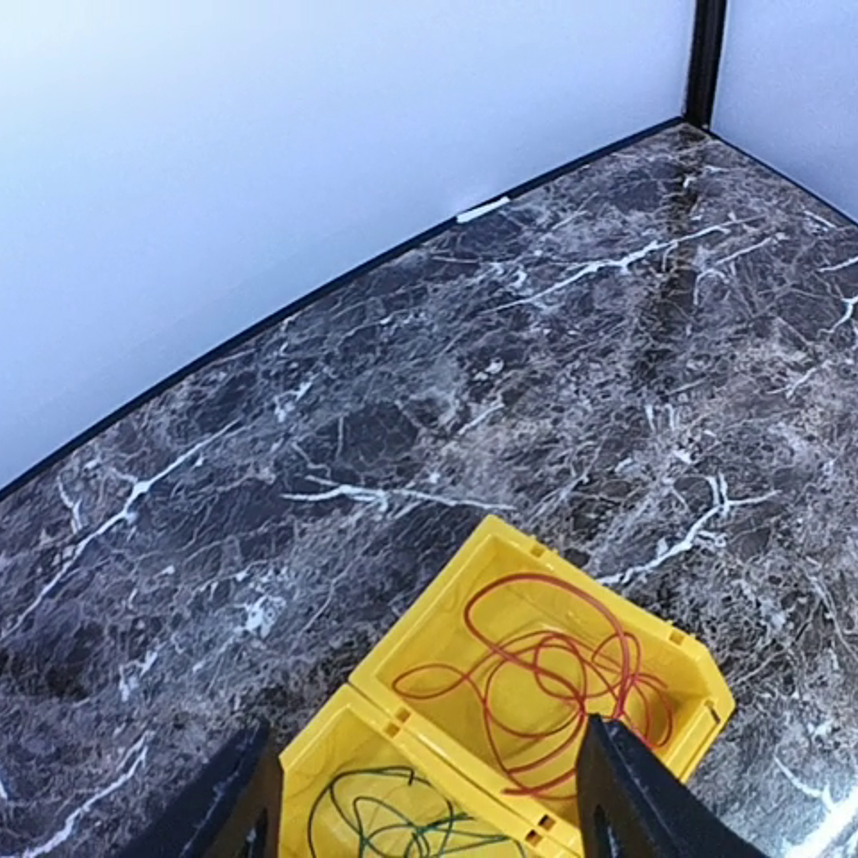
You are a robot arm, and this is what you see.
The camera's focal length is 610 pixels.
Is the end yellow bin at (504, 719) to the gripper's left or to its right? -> Right, no doubt.
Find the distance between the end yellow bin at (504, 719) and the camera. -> 338 mm or so.
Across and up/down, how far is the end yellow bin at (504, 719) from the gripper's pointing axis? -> Move 50 mm right and 208 mm down.
